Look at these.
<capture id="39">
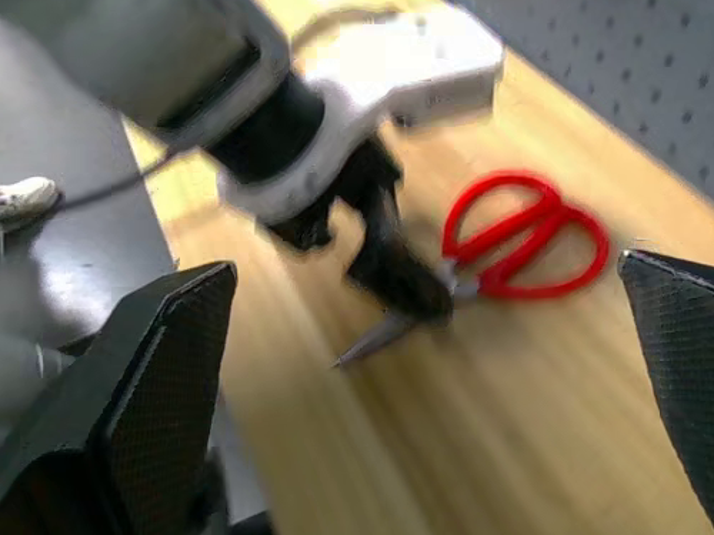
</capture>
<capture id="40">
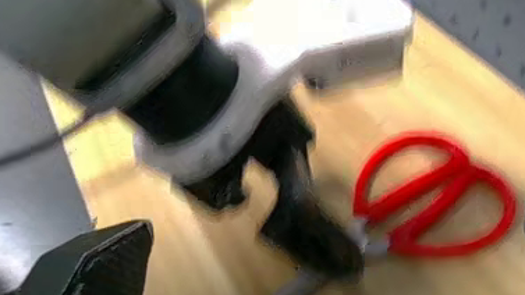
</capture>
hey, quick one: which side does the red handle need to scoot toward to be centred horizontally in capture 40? left
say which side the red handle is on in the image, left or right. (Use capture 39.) right
